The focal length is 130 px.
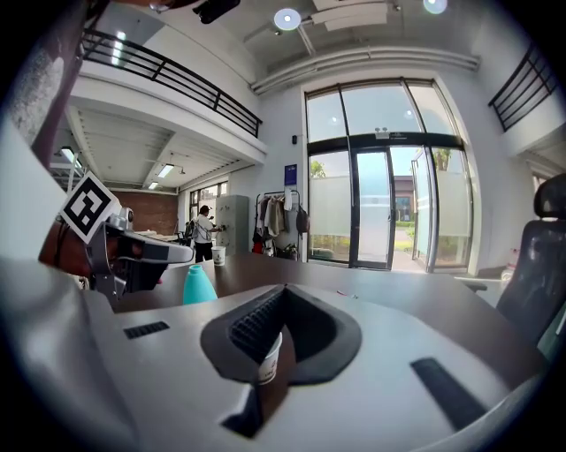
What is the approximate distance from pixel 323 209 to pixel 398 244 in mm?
1670

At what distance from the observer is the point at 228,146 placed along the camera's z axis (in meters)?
2.245

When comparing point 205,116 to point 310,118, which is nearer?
point 205,116

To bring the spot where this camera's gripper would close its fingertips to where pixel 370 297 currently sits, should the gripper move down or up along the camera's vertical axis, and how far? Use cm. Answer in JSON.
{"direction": "down", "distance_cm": 18.7}

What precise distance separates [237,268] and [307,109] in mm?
3876

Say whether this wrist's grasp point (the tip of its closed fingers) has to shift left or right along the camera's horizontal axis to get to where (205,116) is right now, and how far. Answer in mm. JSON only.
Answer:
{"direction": "left", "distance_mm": 1302}

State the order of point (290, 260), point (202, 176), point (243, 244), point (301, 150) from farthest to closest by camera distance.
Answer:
point (202, 176)
point (243, 244)
point (301, 150)
point (290, 260)

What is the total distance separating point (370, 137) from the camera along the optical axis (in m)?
2.126

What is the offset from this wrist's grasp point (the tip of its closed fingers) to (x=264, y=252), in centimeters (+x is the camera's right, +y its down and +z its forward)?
(-39.7, 61.3, 250.2)

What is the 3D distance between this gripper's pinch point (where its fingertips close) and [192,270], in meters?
0.209

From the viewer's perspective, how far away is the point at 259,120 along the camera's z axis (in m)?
3.074

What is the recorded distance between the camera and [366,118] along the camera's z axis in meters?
2.142

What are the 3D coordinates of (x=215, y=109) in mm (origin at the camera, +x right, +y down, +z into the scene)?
(-1386, -2212, 2006)

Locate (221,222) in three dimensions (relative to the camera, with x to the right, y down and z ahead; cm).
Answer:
(-166.3, 8.1, 329.1)

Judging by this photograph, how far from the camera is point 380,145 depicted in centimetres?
205.2

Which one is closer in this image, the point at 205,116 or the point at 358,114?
the point at 205,116

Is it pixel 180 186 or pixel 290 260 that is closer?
pixel 290 260

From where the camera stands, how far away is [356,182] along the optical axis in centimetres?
236.1

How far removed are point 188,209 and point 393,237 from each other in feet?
24.100

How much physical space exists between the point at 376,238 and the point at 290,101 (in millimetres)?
3770

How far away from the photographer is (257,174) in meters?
3.246

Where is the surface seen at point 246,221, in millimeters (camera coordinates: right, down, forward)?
(-998, 33, 3350)

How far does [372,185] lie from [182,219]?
7.216 metres

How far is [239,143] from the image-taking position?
2.445 m

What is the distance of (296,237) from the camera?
2663 millimetres

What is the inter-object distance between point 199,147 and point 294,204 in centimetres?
261.9

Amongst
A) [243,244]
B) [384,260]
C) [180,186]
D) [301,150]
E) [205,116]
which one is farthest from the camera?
[180,186]
